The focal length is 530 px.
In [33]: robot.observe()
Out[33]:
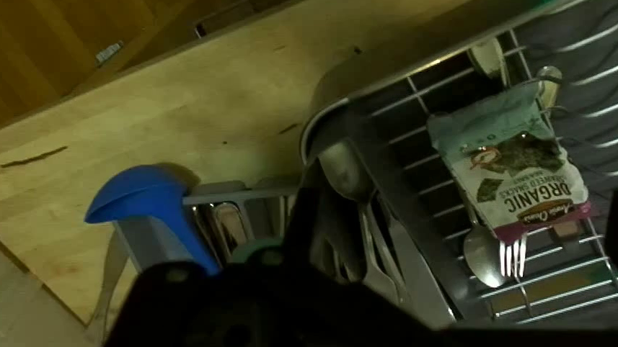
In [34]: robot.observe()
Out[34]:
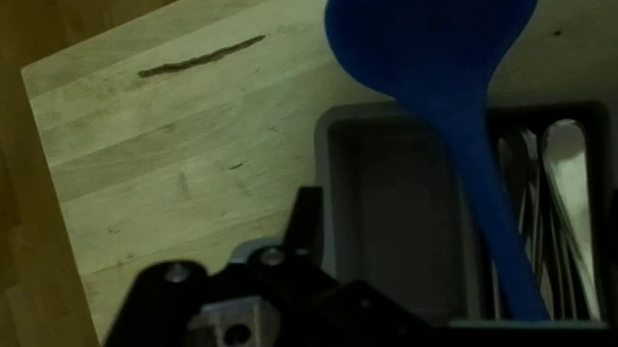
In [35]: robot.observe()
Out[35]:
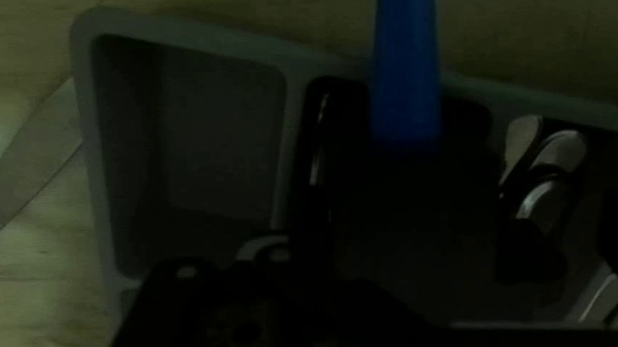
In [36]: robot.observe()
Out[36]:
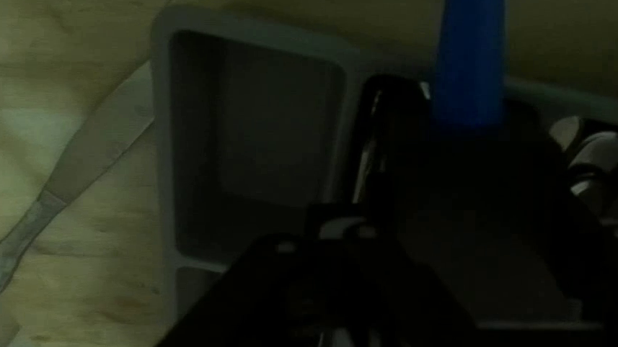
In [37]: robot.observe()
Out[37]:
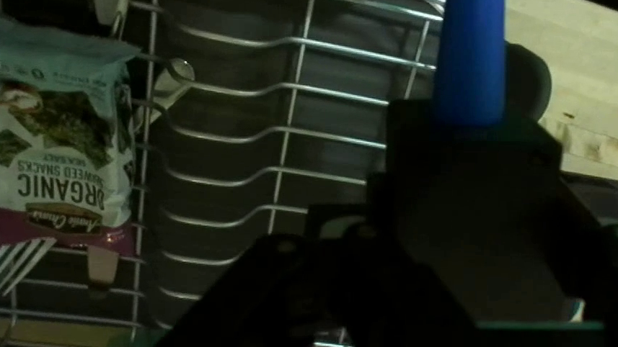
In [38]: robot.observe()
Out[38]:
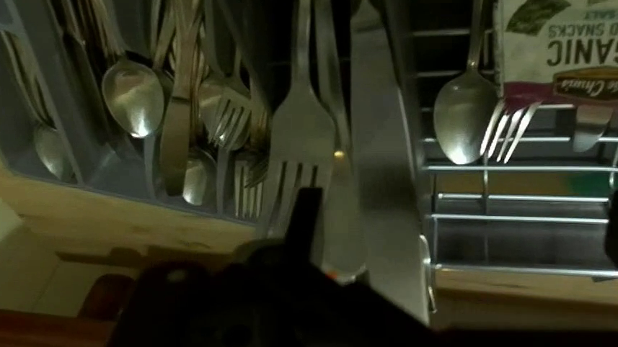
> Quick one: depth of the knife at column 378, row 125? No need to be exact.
19 cm
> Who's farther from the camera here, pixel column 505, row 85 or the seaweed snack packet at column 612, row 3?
pixel column 505, row 85
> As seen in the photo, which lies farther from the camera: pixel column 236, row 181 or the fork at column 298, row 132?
pixel column 236, row 181
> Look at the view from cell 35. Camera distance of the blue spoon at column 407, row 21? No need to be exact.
13 cm
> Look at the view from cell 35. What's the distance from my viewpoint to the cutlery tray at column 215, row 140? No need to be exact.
23 cm
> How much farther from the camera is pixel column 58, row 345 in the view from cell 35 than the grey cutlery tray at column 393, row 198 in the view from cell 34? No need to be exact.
7 cm
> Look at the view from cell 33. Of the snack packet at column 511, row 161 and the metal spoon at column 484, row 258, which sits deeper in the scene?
the metal spoon
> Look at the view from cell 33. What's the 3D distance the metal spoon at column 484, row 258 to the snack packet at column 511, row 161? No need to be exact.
13 cm
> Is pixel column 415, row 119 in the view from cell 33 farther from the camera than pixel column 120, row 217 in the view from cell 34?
yes
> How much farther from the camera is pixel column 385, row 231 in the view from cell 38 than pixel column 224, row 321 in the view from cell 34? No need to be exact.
8 cm
